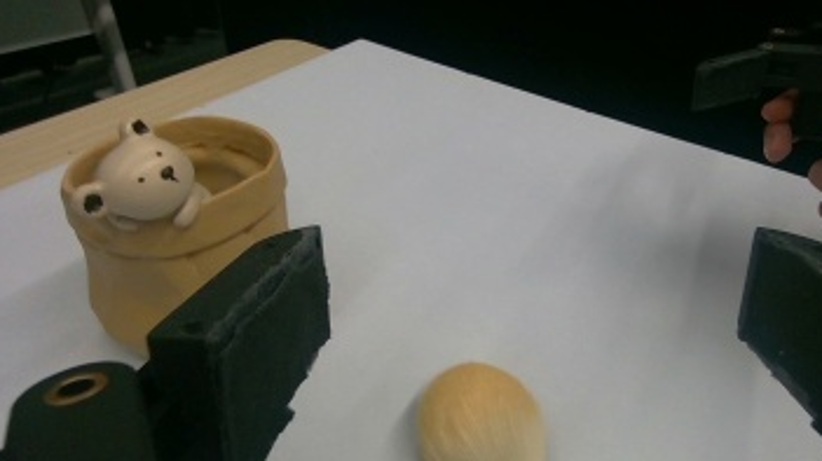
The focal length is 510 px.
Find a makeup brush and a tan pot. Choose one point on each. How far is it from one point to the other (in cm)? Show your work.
Makeup brush: at (481, 424), depth ≈ 18.1 cm
Tan pot: at (148, 263), depth ≈ 18.2 cm
Offset across the image ≈ 13.3 cm
Depth offset = 18.2 - 18.1 = 0.1 cm
Straight-line distance = √(offset across the image² + depth offset²) = √(13.3² + 0.1²) = 13.3 cm
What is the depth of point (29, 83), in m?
1.650
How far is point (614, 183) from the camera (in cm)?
37.3
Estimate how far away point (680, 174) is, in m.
0.394
